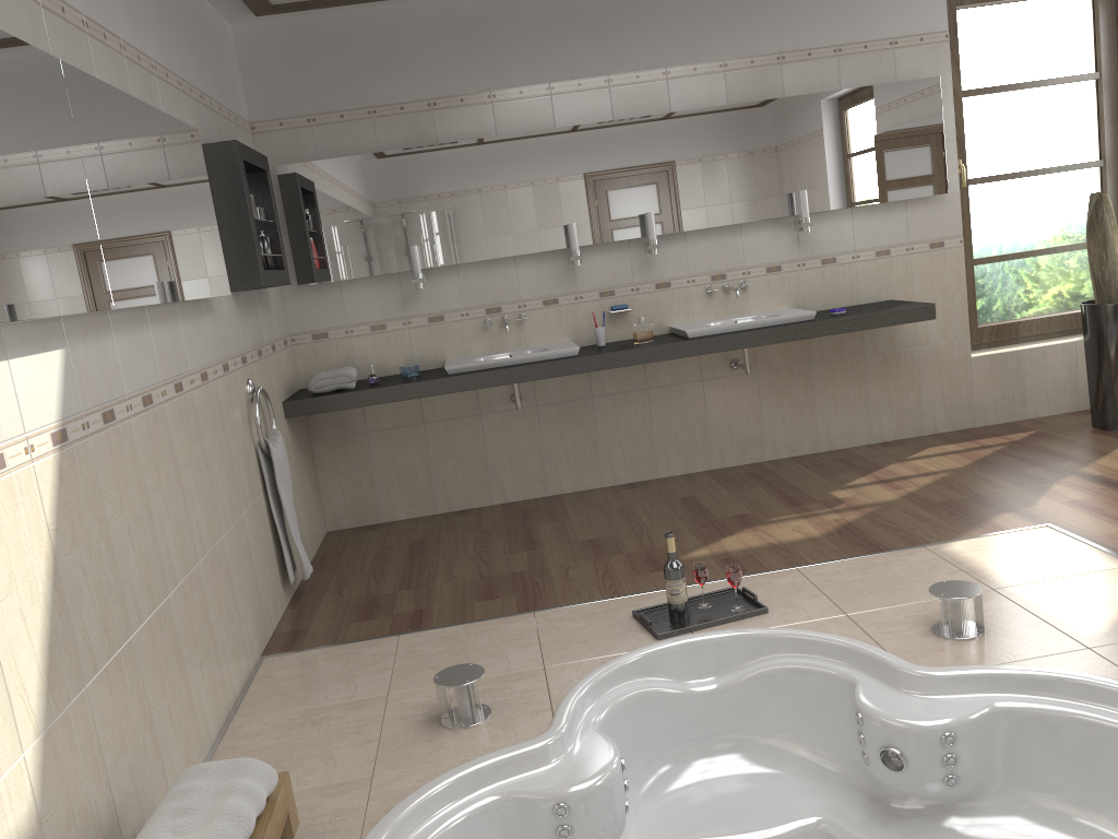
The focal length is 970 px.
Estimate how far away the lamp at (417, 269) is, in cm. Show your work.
Endpoints: (413, 244), (419, 288)
Real span ≈ 22.2 cm
Apparent span = sqrt((419 - 413)^2 + (288 - 244)^2) = 44 px
Depth = focal length * real span / apparent span = 970 * 22.2 / 44 = 489.4 cm
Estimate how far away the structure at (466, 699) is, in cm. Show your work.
Endpoints: (457, 664), (469, 727)
Real span ≈ 18.7 cm
Apparent span = sqrt((469 - 457)^2 + (727 - 664)^2) = 64 px
Depth = focal length * real span / apparent span = 970 * 18.7 / 64 = 283.4 cm
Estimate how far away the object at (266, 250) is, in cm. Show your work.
Endpoints: (263, 230), (271, 270)
Real span ≈ 18.1 cm
Apparent span = sqrt((271 - 263)^2 + (270 - 230)^2) = 41 px
Depth = focal length * real span / apparent span = 970 * 18.1 / 41 = 428.2 cm
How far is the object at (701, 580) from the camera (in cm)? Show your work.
Endpoints: (699, 562), (702, 608)
Real span ≈ 16.2 cm
Apparent span = sqrt((702 - 699)^2 + (608 - 562)^2) = 46 px
Depth = focal length * real span / apparent span = 970 * 16.2 / 46 = 341.6 cm
